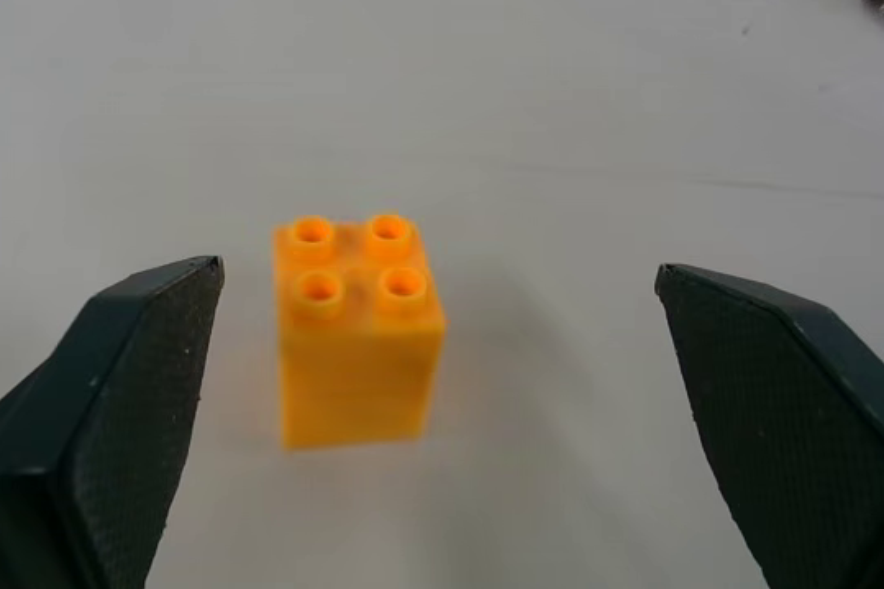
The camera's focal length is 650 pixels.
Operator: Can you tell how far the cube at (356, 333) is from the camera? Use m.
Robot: Around 0.123 meters.
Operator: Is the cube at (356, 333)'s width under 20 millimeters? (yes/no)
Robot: No.
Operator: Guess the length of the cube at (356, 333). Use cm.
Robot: Around 4.8 centimeters.
